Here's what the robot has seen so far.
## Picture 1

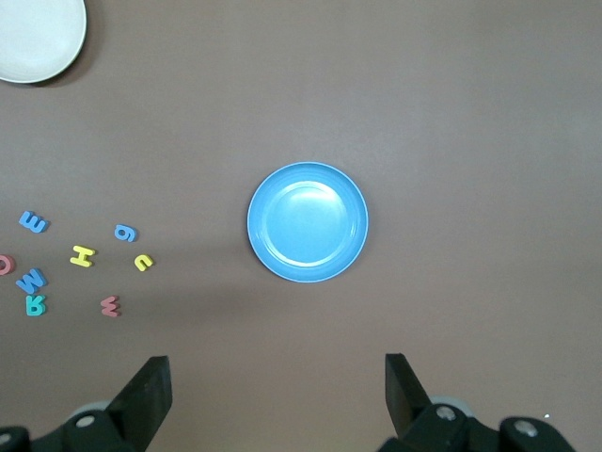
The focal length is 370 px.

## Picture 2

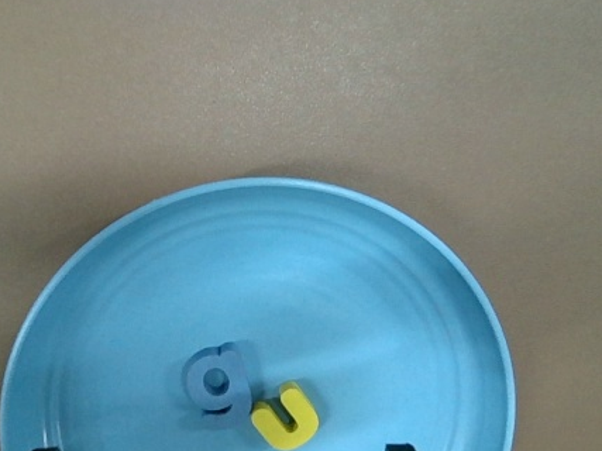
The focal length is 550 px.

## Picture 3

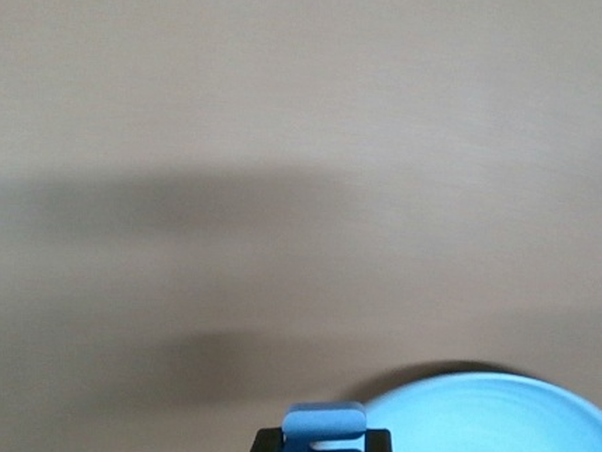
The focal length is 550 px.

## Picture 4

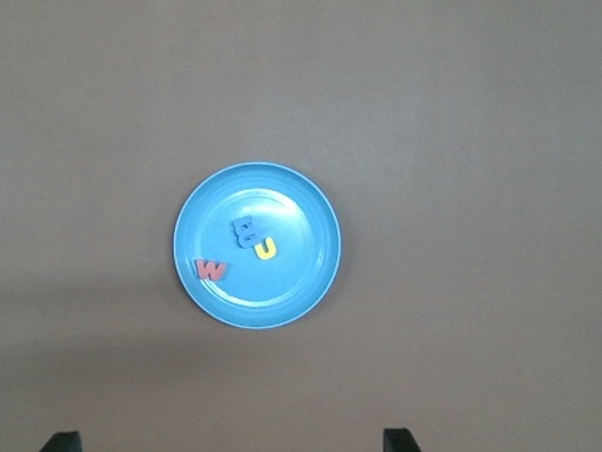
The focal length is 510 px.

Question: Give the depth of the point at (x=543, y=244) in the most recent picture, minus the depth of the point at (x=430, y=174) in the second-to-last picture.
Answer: 39.7 cm

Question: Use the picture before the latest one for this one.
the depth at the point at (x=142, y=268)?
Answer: about 27.4 cm

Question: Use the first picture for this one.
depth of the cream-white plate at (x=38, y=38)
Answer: about 55.8 cm

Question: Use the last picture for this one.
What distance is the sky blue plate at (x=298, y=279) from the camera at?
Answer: about 62.4 cm

